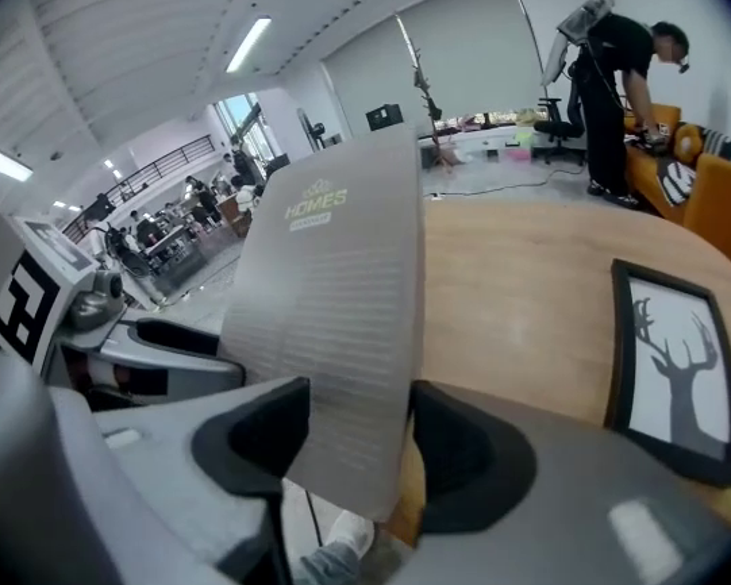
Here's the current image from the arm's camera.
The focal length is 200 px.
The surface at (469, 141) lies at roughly 233.7 centimetres from the camera.
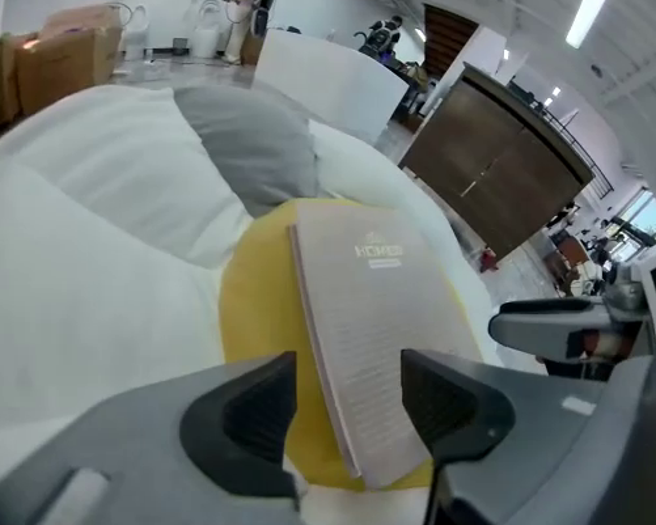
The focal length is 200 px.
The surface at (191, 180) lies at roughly 20.8 centimetres from the camera.
